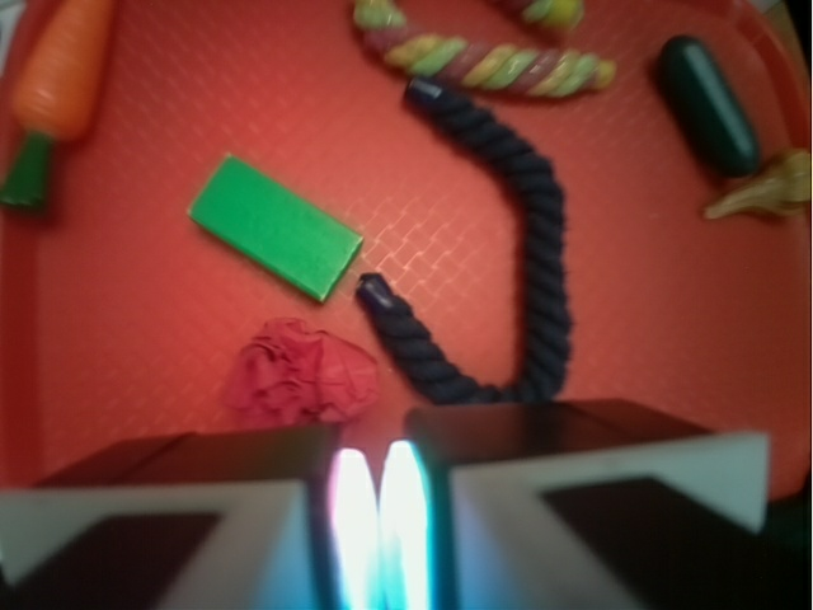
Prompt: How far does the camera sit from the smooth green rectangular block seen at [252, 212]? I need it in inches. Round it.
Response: The smooth green rectangular block seen at [252, 212] has a depth from the camera of 6 inches.

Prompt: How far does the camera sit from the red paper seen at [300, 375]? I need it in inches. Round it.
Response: The red paper seen at [300, 375] has a depth from the camera of 6 inches.

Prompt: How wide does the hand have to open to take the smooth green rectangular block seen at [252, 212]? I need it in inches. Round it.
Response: In reality, the smooth green rectangular block seen at [252, 212] is 1 inch wide.

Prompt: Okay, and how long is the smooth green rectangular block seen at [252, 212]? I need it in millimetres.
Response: The overall length of the smooth green rectangular block seen at [252, 212] works out to 60 millimetres.

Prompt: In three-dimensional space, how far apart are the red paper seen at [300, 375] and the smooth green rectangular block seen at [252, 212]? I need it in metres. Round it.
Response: The smooth green rectangular block seen at [252, 212] lies at a distance from the red paper seen at [300, 375] of about 0.06 metres.

